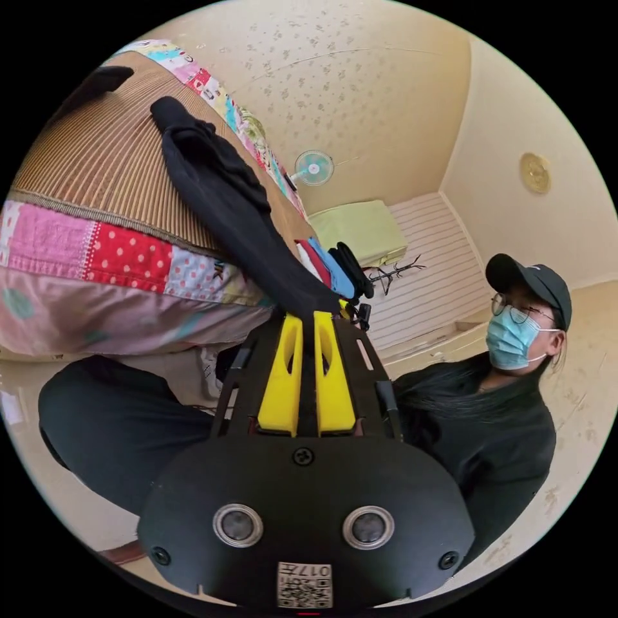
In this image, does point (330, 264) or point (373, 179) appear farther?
point (373, 179)

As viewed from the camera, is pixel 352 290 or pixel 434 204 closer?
pixel 352 290

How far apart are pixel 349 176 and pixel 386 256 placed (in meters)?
1.485

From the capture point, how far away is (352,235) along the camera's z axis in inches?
112.56

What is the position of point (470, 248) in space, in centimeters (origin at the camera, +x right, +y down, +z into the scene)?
(312.6, -130.7, 266.2)

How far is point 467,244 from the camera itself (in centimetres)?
268.4

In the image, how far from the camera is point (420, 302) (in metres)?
3.083

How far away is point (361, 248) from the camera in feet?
9.360

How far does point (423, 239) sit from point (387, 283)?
117.4cm

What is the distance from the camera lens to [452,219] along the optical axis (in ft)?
9.010

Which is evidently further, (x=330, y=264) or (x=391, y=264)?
(x=391, y=264)

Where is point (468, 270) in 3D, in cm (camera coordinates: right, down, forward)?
(300.6, -84.8, 269.5)

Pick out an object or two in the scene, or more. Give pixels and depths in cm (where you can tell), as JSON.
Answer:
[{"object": "fan", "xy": [311, 167], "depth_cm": 162.6}, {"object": "black long sleeve", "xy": [226, 193]}, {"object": "patchwork quilt", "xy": [121, 256]}]

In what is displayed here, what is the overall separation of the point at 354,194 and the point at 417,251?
1.574 metres

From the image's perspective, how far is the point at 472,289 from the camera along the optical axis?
2.686 m

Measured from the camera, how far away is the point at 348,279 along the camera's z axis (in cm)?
131.3

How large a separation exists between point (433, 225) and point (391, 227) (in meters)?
1.037

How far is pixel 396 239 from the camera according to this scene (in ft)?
9.170
